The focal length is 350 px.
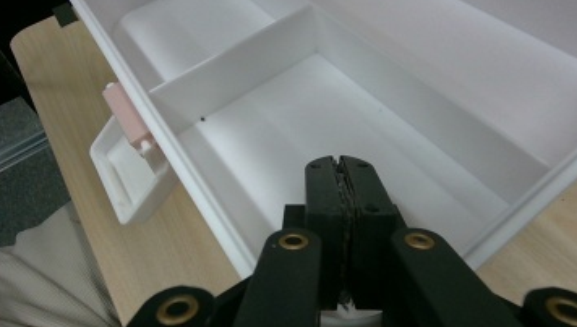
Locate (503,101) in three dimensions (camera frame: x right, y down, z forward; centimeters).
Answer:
(8.1, -2.4, 12.9)

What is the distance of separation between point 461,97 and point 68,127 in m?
0.315

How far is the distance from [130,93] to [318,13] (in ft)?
0.260

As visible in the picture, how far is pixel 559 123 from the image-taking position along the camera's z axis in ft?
0.391

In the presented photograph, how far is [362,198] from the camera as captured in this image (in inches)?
3.13

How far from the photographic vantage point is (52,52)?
37.7 centimetres

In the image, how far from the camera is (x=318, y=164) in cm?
9.7

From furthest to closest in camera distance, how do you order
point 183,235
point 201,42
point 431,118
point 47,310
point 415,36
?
point 47,310 → point 183,235 → point 201,42 → point 415,36 → point 431,118

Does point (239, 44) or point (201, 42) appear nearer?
point (239, 44)

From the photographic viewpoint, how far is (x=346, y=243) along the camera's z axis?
0.260 feet

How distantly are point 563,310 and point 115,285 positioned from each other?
0.242 m

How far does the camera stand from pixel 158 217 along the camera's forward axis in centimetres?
25.2

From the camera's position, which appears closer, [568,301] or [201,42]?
[568,301]

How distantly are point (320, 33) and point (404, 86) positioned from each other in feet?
0.153

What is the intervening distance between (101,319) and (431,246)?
307 mm

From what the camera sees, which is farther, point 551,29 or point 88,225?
point 88,225

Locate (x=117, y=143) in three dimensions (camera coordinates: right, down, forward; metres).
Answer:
(-0.069, -0.008, 0.146)

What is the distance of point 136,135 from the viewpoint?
11.6 centimetres

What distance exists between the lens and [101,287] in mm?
307

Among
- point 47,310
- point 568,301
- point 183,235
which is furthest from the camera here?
point 47,310

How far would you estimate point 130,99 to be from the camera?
0.408ft

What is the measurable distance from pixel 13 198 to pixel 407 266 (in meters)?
1.312

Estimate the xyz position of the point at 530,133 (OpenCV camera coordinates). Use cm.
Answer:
(8.5, -1.1, 11.9)
